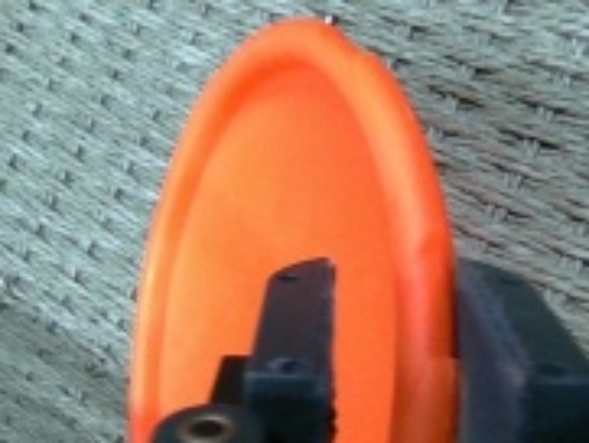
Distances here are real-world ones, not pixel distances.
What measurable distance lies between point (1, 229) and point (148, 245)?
80mm

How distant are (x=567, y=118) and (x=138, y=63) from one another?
0.150m

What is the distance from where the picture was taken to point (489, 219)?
194 millimetres

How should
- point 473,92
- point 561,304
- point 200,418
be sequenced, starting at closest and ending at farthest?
point 200,418, point 561,304, point 473,92

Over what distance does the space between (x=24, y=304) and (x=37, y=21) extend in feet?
0.370

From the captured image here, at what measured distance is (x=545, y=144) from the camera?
193 mm

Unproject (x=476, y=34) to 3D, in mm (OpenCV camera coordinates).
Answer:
(54, -55, 209)

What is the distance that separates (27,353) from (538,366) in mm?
214

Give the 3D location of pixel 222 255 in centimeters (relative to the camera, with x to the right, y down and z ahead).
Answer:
(-2.0, 1.0, 20.6)

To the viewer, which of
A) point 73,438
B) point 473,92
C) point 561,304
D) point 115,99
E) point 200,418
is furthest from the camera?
point 115,99

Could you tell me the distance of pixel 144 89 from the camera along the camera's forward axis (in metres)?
0.256

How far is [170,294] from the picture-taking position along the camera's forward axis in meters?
0.216

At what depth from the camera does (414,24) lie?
21.8cm

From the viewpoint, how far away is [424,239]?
105mm

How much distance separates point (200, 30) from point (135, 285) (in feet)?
0.298

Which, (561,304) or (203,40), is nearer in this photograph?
(561,304)

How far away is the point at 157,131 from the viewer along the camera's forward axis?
0.249 meters

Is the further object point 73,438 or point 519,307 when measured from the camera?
point 73,438

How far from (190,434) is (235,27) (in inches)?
7.73

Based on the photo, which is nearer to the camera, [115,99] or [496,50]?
[496,50]

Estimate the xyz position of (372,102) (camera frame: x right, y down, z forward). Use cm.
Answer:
(1.4, -2.2, 13.1)

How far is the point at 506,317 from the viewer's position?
0.084m

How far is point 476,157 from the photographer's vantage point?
0.200m
